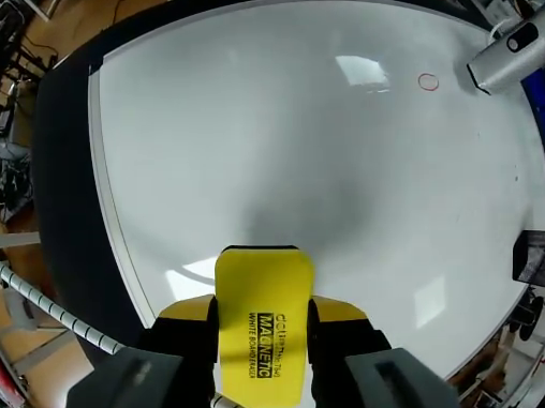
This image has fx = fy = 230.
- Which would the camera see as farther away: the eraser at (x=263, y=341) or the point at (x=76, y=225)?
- The farther one is the point at (x=76, y=225).
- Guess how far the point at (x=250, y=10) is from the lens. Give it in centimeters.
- The point at (x=250, y=10) sits about 18.5 centimeters away.
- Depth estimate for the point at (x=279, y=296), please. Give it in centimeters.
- Depth: 9.5 centimeters.
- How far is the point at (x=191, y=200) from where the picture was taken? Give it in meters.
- Looks like 0.175 meters.
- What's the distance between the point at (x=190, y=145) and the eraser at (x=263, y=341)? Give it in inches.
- About 6.1 inches.
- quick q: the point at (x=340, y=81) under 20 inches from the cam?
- Yes.
